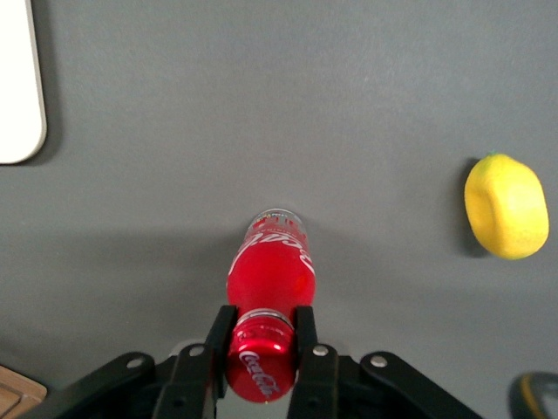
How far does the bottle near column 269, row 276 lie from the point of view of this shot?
The depth of the bottle near column 269, row 276 is 16 centimetres.
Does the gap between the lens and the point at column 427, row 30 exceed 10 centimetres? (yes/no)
Yes.
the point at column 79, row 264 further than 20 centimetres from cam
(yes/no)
Yes.
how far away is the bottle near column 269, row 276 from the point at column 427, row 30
From the point at column 427, row 30 to the bottle near column 269, row 276 it is 24 centimetres.
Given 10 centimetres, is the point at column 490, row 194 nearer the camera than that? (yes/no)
No.
